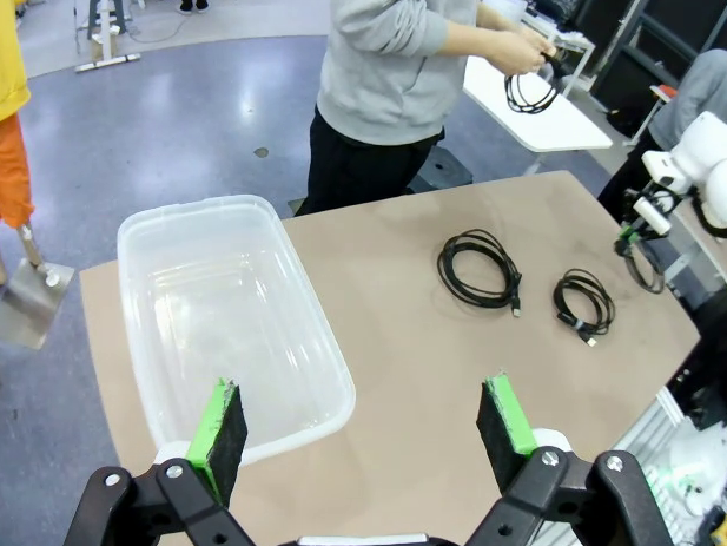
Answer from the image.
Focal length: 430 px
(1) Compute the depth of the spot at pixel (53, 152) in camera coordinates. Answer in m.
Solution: 1.754 meters
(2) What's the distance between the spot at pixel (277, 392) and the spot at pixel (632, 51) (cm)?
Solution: 449.3 centimeters
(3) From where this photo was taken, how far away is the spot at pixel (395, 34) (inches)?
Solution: 23.9 inches
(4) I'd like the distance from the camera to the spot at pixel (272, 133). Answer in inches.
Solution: 89.1 inches
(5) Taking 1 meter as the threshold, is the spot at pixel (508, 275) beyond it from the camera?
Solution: No
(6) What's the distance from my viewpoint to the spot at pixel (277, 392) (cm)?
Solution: 51.8 centimeters
